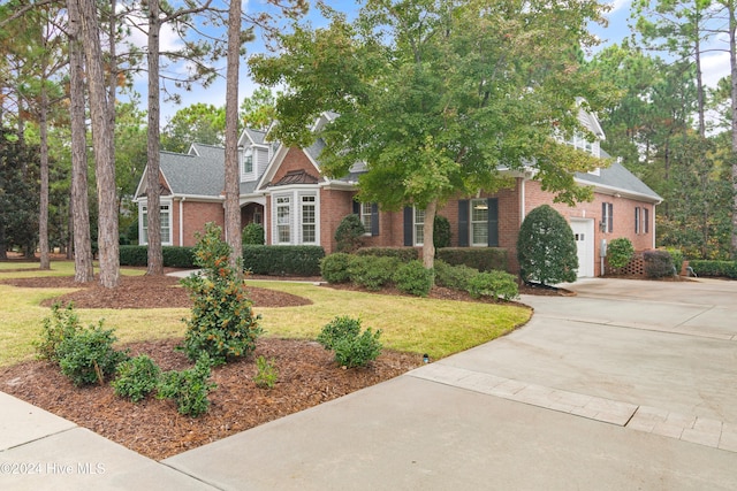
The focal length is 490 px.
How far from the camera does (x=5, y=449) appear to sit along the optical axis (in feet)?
11.0

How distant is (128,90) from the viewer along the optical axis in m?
28.3

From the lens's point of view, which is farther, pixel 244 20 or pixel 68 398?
pixel 244 20

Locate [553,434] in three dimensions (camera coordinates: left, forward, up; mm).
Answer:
(-1405, 3703, -1435)

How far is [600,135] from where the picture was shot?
18.2 metres

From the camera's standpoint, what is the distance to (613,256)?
1859cm

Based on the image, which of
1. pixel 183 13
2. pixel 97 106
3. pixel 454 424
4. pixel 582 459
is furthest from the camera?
pixel 183 13

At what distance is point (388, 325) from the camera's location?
25.2 ft

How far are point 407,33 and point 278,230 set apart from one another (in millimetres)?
9910

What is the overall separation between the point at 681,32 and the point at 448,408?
92.8ft

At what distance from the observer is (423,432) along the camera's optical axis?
3.72 meters

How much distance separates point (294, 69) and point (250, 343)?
779 cm

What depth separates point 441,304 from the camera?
1009cm

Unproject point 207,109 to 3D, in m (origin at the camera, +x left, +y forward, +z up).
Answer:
(15.48, 46.94, 13.09)

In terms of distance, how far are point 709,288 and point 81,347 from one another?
55.4ft

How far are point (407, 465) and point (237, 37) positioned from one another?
9.94 meters

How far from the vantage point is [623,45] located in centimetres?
2722

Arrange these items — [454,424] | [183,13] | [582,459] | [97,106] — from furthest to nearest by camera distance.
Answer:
[183,13] → [97,106] → [454,424] → [582,459]

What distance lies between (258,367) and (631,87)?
110ft

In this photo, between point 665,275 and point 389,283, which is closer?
point 389,283

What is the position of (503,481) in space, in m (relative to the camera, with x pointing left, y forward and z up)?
(-0.83, 2.97, -1.44)

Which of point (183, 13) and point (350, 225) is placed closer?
point (183, 13)

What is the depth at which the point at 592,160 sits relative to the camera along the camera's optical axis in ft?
37.2
